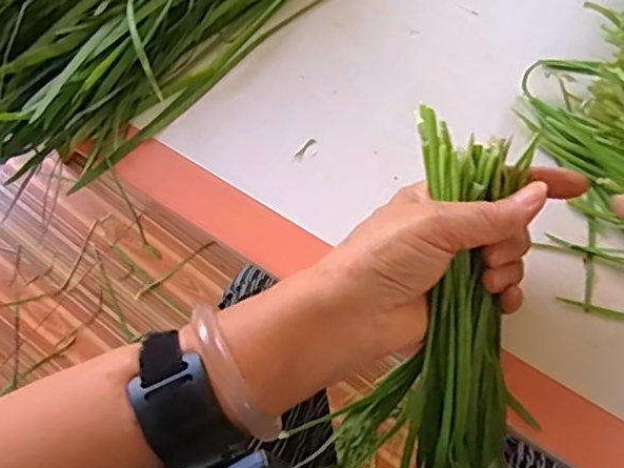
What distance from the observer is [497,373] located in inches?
13.16

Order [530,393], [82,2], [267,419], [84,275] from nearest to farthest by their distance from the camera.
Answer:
[267,419] < [530,393] < [82,2] < [84,275]

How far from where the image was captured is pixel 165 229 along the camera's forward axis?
1185mm

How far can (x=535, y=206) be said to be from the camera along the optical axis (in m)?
0.305

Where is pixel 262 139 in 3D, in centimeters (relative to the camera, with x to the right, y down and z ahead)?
(-3.3, -6.2, 40.4)

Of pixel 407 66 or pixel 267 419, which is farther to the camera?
pixel 407 66

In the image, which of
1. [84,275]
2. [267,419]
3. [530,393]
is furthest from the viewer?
[84,275]

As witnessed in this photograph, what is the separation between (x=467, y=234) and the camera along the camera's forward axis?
0.986ft

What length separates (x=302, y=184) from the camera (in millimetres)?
393

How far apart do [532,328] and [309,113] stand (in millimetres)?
194

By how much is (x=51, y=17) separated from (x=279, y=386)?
0.951ft

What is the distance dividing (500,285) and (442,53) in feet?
0.622

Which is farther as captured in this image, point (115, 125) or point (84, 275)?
point (84, 275)

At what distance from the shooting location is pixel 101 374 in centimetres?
28.3

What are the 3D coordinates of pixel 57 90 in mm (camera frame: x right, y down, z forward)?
(-163, -92, 389)

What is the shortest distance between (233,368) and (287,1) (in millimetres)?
276

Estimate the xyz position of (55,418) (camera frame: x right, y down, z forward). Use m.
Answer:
(-0.113, 0.081, 0.270)

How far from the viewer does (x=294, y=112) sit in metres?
0.412

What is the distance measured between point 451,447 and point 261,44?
287 millimetres

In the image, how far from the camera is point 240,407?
0.968 feet

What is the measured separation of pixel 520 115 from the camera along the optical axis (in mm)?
407

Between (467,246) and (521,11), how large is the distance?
226 millimetres

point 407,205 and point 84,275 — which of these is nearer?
point 407,205
